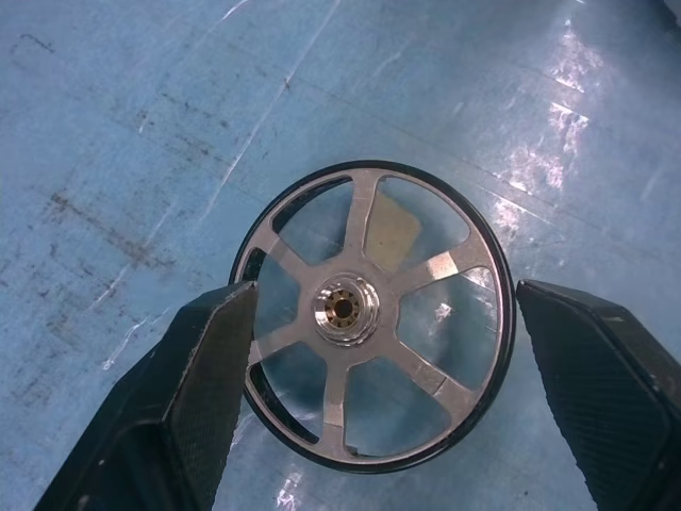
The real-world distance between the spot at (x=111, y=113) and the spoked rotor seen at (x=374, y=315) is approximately 13.7 cm.
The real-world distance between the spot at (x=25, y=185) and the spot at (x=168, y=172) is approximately 6.3 cm.
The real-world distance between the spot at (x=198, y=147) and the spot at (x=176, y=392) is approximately 12.1 cm.
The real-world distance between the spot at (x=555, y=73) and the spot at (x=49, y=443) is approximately 22.7 cm.
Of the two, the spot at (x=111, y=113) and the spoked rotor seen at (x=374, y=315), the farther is the spot at (x=111, y=113).
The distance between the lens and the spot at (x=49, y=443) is 15.3 cm.
